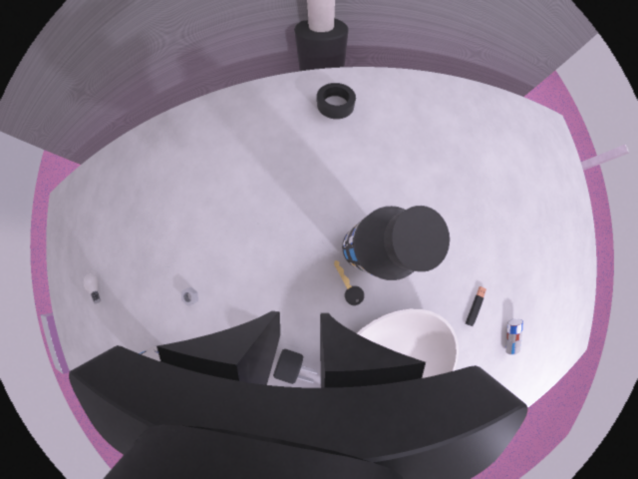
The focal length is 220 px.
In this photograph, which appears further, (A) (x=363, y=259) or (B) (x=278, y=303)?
(B) (x=278, y=303)

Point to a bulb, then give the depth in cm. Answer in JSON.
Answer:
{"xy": [92, 287], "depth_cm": 21.0}

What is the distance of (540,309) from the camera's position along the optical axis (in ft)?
0.711

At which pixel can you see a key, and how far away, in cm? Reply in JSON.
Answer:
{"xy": [351, 290], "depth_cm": 22.3}

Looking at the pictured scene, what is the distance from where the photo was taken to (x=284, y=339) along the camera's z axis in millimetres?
224

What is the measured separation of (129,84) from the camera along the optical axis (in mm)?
237

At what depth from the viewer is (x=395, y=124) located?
0.238 m

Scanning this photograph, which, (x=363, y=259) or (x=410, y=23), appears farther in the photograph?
(x=410, y=23)

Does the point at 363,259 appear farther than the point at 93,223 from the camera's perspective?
No

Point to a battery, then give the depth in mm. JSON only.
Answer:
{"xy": [514, 336], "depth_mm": 195}

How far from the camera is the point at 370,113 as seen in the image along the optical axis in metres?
0.239

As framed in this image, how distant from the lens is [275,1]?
0.604 feet

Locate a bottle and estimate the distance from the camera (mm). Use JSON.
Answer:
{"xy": [403, 241], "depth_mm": 89}

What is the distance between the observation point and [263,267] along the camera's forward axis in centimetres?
22.9

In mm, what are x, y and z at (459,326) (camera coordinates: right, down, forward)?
(179, 111, 220)

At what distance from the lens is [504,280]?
0.222 m

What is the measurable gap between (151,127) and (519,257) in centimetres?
61.6

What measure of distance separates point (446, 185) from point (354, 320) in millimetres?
198

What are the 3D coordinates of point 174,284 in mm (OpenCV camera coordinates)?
(-184, 58, 229)

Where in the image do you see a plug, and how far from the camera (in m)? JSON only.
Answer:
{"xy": [476, 306], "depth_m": 0.214}

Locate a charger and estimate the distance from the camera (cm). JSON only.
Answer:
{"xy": [291, 367], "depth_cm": 18.8}

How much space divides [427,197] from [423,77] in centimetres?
20.6

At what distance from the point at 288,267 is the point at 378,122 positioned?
8.20 inches
